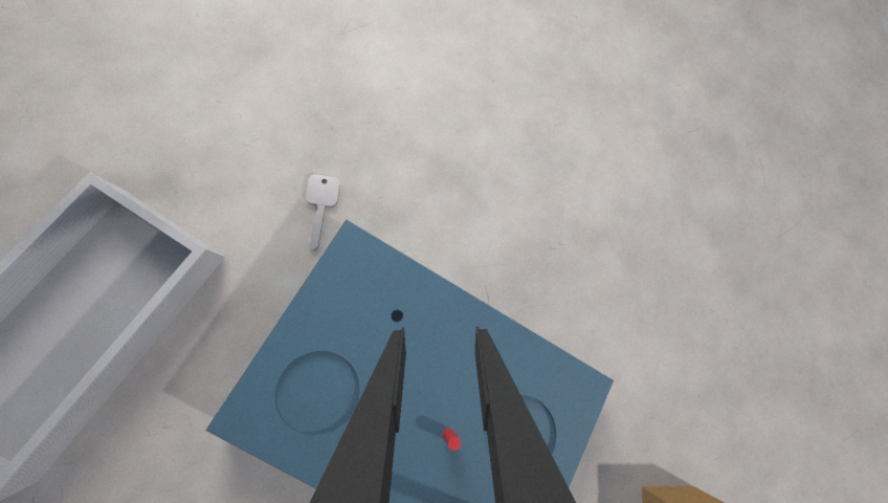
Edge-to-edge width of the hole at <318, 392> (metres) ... 0.048 meters
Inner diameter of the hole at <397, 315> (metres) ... 0.008 meters
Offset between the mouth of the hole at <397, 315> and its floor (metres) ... 0.008 meters
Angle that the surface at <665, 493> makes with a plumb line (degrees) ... 0 degrees
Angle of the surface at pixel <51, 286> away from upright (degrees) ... 90 degrees
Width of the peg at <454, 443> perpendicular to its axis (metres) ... 0.007 meters
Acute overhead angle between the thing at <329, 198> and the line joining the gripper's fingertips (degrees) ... 83 degrees
